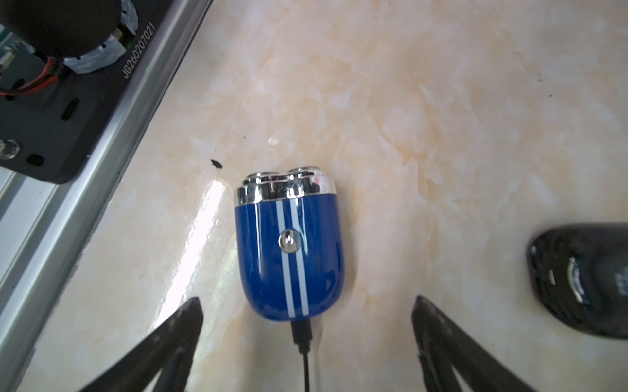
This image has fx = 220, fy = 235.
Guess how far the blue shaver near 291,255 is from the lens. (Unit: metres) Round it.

0.10 metres

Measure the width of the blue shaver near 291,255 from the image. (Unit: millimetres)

51 millimetres

